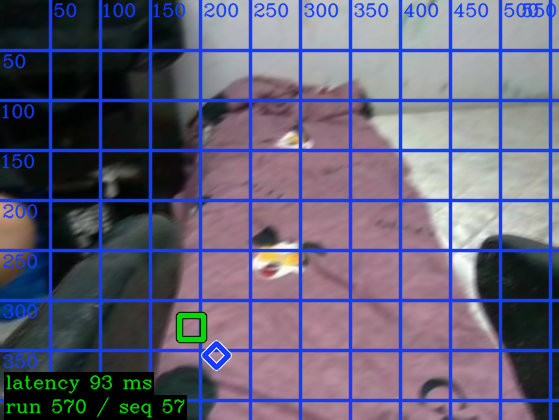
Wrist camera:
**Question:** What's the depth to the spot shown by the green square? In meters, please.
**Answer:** 0.602 metres.

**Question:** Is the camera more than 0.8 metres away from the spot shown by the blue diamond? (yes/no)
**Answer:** No.

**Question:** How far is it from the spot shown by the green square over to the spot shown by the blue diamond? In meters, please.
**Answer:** 0.070 metres.

